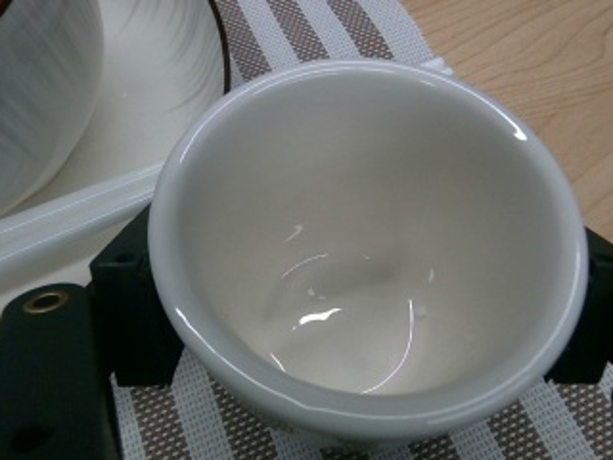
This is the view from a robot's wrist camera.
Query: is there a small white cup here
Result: Yes
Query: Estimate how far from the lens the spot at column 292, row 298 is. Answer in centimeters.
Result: 12.5 centimetres
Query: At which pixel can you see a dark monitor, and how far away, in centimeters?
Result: Not in frame
